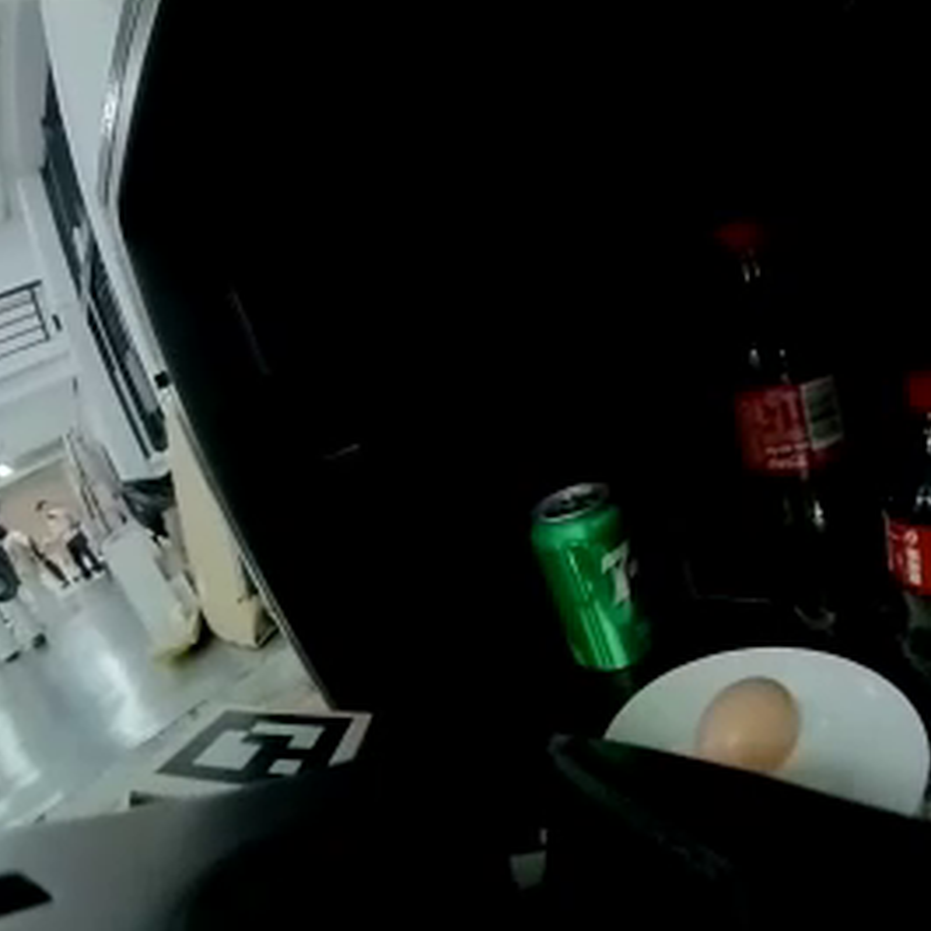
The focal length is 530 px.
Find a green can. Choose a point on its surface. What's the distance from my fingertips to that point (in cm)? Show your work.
Where the fingertips would meet: pixel (499, 720), depth ≈ 10.7 cm
Green can: pixel (582, 551), depth ≈ 29.2 cm
Forward = object depth − fingertip depth = 29.2 − 10.7 = 18.5 cm
Right of the fingertips ≈ 3.5 cm
Down from the fingertips ≈ -0.8 cm
Total distance = √(forward² + right² + down²) = √(18.5² + 3.5² + (-0.8)²) = 18.8 cm
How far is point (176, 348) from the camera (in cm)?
21.1
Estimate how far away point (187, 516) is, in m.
1.800
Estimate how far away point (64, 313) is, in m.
4.286
